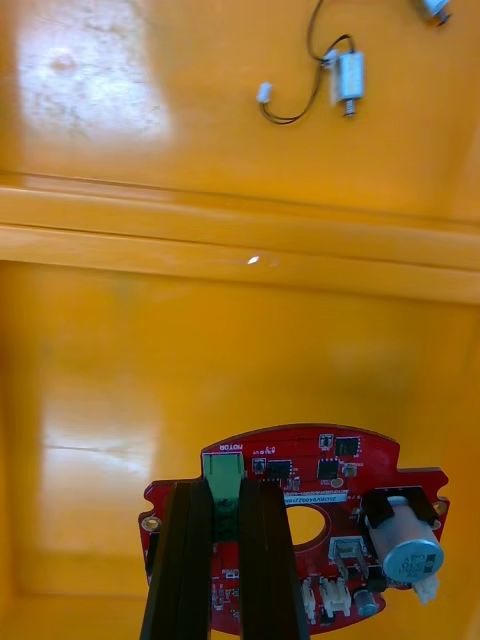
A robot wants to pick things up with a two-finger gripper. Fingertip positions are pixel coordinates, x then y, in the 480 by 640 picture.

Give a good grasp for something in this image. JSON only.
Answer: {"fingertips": [[317, 82], [379, 76]]}

